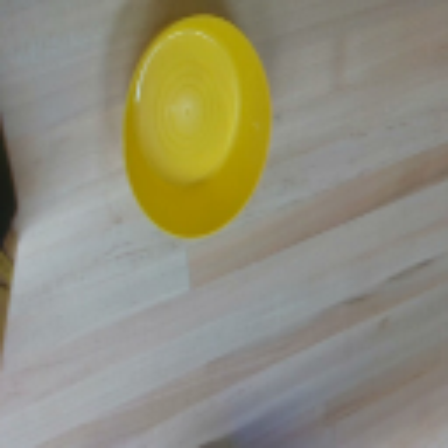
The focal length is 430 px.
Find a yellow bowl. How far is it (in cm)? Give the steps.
Location: (197, 124)
Opposite edges: (124, 126), (267, 126)
Apparent size = 267 - 124 = 143 px
Real size ≈ 11.4 cm
Depth = focal length · real size / apparent size = 430 · 11.4 / 143 = 34.3 cm
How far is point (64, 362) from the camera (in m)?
0.39
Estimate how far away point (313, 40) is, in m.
0.37
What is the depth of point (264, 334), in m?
0.46
